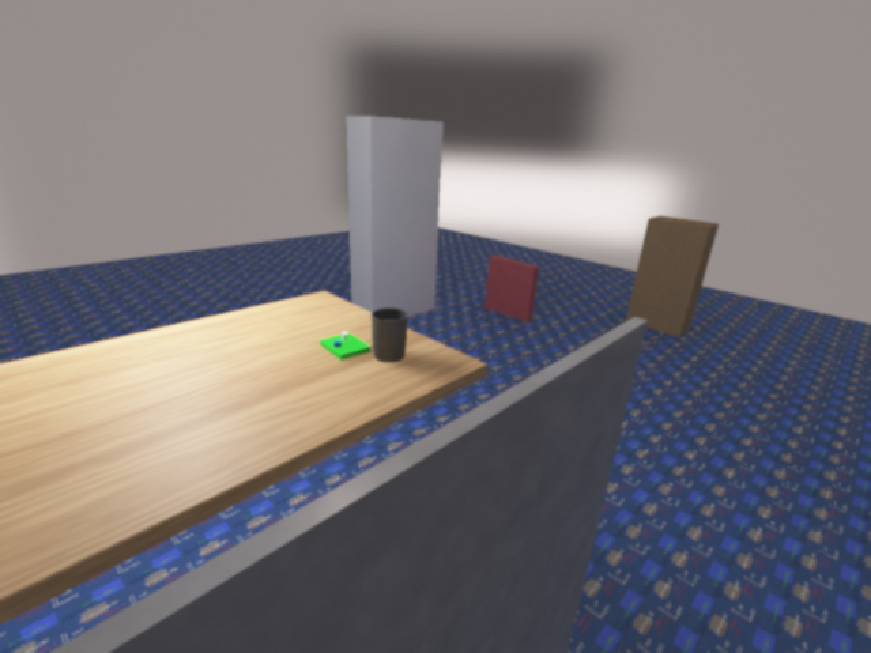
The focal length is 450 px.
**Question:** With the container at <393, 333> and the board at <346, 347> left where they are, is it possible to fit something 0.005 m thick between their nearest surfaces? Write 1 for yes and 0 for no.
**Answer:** 1

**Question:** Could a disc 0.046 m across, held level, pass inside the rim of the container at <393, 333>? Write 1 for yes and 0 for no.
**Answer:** 1

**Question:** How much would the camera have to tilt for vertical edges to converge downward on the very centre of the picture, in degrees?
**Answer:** 67 degrees.

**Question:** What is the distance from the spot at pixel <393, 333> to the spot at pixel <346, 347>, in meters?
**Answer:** 0.121 m.

